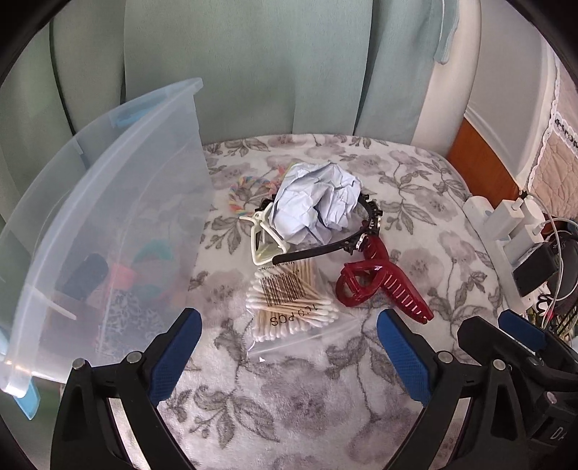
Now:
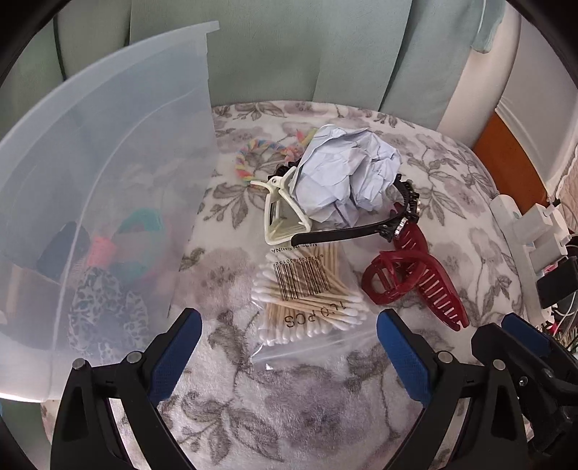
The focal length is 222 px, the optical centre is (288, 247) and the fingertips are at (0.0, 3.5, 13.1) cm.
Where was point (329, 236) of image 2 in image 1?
[302, 255]
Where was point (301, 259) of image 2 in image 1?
[281, 274]
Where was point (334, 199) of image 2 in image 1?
[303, 226]
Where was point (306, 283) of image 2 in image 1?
[286, 292]
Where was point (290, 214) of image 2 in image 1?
[272, 240]
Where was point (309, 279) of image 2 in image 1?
[289, 289]
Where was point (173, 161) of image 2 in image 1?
[175, 197]
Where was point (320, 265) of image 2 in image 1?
[297, 278]
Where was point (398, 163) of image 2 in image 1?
[358, 188]
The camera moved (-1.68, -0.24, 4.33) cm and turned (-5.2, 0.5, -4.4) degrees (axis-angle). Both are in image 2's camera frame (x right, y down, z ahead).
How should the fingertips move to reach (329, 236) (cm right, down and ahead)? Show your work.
In image 1: (302, 255)
Lens distortion: small
Without the rotation = (302, 255) rotated by (5.2, -0.5, 4.4) degrees = (300, 236)
Shift in x = 300 - 329 = -29 px
Pixels from centre = 300 - 288 = 12 px
Depth = (focal length × move right - pixels from centre × move ahead) / shift = (222 × (-1.68) - 12 × 4.33) / (-29) = (-372.96 - 51.96) / (-29) = -424.92 / (-29) = 14.7 cm
Right of the camera = (x - centre x) × depth / focal length = (329 - 288) × 14.7 / 222 = 2.7 cm
Down from the camera = (y - centre y) × depth / focal length = (236 - 247) × 14.7 / 222 = -0.7 cm
Offset = (right, down, depth) - fingertips = (2.7, -0.7, 14.7) - (0.0, 3.5, 13.1) = (2.7, -4.2, 1.6) cm
Between the fingers? no
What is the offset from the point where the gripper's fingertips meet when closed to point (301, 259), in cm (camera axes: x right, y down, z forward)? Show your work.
In image 1: (281, 274)
Lens distortion: small
Without the rotation = (281, 274) rotated by (5.2, -0.5, 4.4) degrees = (278, 253)
Shift in x = 278 - 301 = -23 px
Pixels from centre = 278 - 288 = -10 px
Depth = (focal length × move right - pixels from centre × move ahead) / shift = (222 × (-1.68) - (-10) × 4.33) / (-23) = (-372.96 - (-43.3)) / (-23) = -329.66 / (-23) = 14.3 cm
Right of the camera = (x - centre x) × depth / focal length = (301 - 288) × 14.3 / 222 = 0.8 cm
Down from the camera = (y - centre y) × depth / focal length = (259 - 247) × 14.3 / 222 = 0.8 cm
Offset = (right, down, depth) - fingertips = (0.8, 0.8, 14.3) - (0.0, 3.5, 13.1) = (0.8, -2.7, 1.2) cm
Between the fingers? no
